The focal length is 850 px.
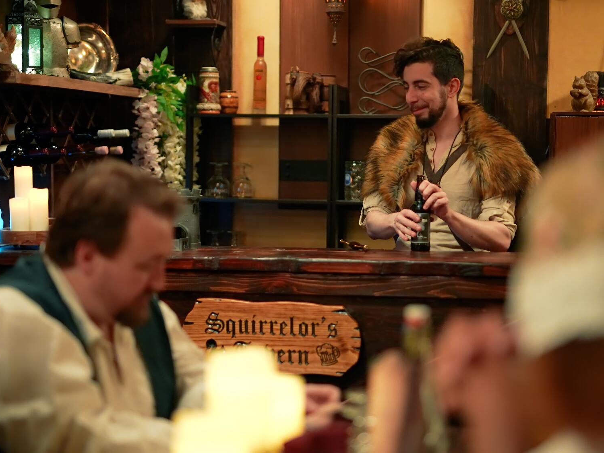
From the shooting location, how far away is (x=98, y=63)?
16.3 feet

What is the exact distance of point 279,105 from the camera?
568 cm

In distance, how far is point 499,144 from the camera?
3.92 m

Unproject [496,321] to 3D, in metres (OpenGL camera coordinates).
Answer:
(0.16, -0.08, -0.70)

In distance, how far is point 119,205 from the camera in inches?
64.2

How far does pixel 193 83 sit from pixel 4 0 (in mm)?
1334

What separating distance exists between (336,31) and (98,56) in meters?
1.52

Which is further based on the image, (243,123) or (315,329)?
(243,123)

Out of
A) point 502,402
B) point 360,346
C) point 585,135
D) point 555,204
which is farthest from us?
point 585,135

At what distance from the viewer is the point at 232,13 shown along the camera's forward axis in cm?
568

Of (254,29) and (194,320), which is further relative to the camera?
(254,29)

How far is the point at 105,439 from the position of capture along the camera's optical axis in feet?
5.05

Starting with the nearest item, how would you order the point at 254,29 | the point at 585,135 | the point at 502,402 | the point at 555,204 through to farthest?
the point at 555,204, the point at 502,402, the point at 585,135, the point at 254,29

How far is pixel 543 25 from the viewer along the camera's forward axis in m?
5.13

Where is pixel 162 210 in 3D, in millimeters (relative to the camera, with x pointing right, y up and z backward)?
(-272, 31, -1673)

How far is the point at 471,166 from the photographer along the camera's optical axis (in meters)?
3.97

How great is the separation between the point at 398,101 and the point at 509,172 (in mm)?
1674

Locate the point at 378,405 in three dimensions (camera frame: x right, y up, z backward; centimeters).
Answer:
(8, -20, -94)

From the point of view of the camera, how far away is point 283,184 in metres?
5.64

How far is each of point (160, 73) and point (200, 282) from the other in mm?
2468

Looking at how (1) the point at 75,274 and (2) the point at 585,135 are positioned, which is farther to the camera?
(2) the point at 585,135

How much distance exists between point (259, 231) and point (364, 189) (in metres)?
1.73

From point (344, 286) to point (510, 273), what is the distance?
1.92 ft
